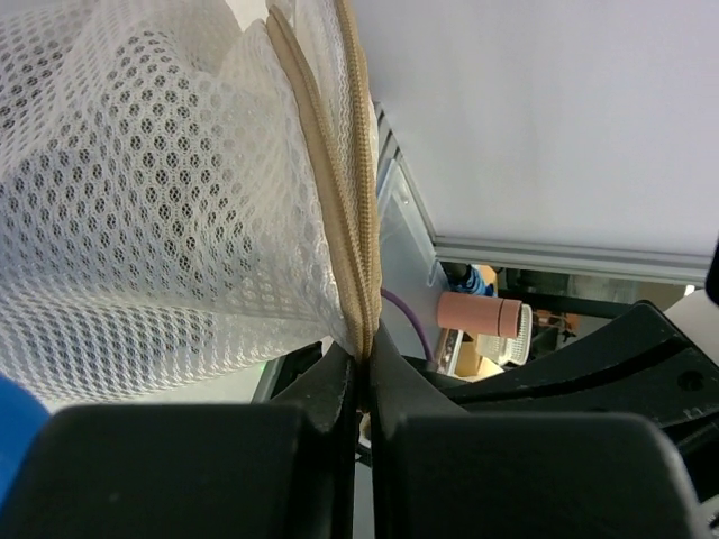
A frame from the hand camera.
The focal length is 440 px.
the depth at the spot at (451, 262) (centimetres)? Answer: 74.9 centimetres
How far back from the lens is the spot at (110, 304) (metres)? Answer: 0.163 metres
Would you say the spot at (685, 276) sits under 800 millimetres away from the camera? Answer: Yes
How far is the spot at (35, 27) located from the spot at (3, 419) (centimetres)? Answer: 15.6 centimetres
